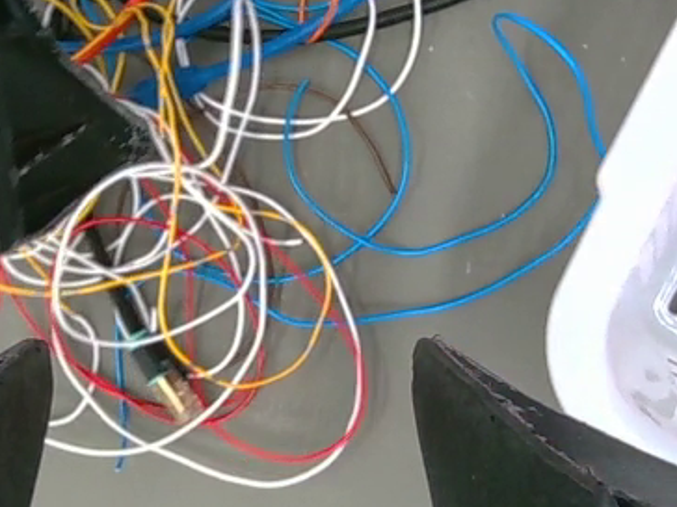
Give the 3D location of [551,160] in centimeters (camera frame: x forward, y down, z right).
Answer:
(29.1, -3.6, 8.1)

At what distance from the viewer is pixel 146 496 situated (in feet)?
1.030

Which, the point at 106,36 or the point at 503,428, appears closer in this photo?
the point at 503,428

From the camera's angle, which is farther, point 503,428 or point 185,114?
point 185,114

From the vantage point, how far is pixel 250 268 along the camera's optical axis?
0.303 metres

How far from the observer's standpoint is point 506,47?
0.296m

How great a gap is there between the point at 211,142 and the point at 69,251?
0.080 metres

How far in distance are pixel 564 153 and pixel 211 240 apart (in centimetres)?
14.6

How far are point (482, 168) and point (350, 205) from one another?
0.054m

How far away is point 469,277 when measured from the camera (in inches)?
11.68

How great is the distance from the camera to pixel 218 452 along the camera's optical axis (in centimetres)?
30.9

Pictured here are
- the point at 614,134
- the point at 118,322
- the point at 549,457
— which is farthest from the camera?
the point at 118,322

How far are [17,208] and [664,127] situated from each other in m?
0.177

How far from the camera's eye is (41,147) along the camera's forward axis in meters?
0.222

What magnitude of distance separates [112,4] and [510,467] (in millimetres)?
286

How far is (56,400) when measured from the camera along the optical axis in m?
0.321

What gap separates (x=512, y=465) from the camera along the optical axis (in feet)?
0.323

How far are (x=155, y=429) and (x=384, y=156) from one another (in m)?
0.154

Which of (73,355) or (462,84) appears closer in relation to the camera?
(462,84)

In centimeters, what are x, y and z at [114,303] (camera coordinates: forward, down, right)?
(31.1, 2.2, -9.8)

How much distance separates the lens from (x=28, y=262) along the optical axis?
32.0cm

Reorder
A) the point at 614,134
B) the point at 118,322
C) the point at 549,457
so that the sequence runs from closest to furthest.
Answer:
the point at 549,457 → the point at 614,134 → the point at 118,322

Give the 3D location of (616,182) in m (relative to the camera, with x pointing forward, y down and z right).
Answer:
(0.191, -0.018, 0.069)
